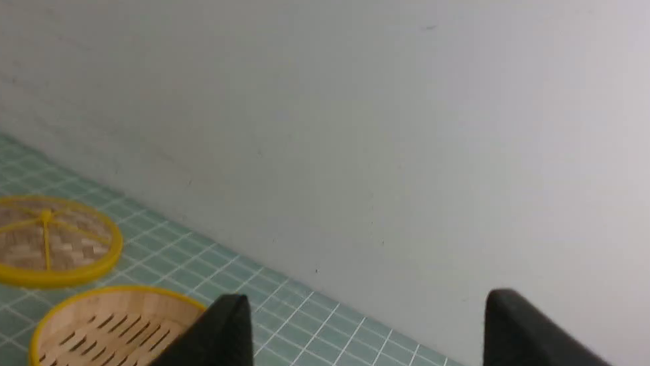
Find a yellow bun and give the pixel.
Yellow bun not visible
Point to a white wall, then give the depth in mm.
370,95, 891 mm
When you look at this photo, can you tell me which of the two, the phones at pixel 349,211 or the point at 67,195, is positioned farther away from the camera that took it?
No phones visible
